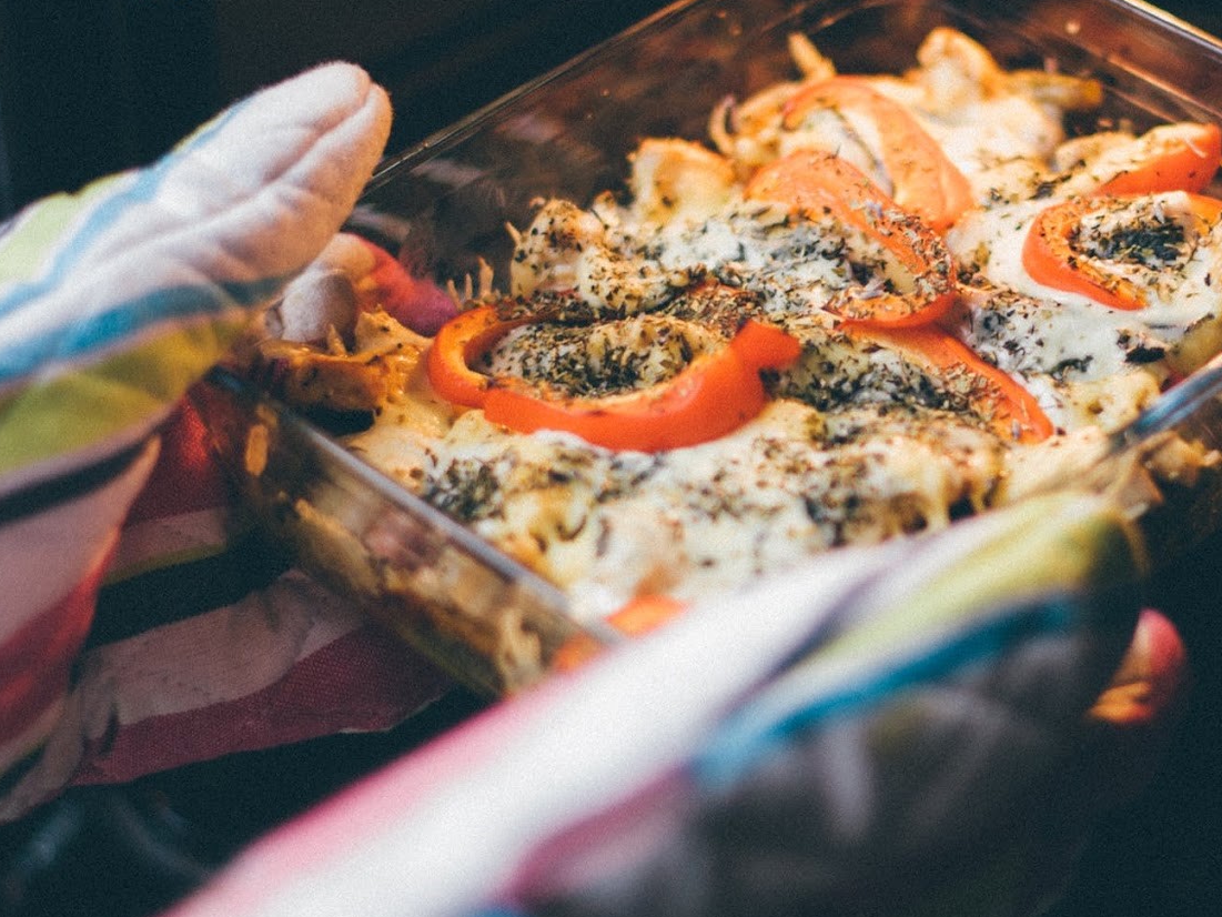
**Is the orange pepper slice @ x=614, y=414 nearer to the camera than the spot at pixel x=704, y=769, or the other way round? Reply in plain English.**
Of the spot at pixel x=704, y=769 and the orange pepper slice @ x=614, y=414, the lower depth value goes to the spot at pixel x=704, y=769.

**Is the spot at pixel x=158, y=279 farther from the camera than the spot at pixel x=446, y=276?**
no

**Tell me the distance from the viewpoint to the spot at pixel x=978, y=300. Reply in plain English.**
As far as I can tell, the spot at pixel x=978, y=300 is 22.6 inches from the camera.

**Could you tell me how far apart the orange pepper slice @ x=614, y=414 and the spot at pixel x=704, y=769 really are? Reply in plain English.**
The vector from the orange pepper slice @ x=614, y=414 to the spot at pixel x=704, y=769 has a length of 5.4 inches.

